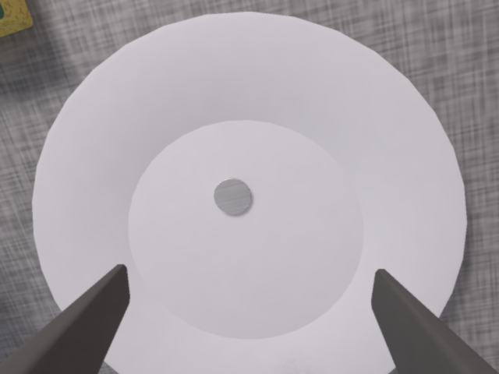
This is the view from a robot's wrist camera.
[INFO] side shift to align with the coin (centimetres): left 1.2
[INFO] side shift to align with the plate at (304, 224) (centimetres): right 3.3
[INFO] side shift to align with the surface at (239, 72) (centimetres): left 0.7
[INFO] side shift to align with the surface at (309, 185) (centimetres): right 3.5
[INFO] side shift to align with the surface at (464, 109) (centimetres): right 12.3
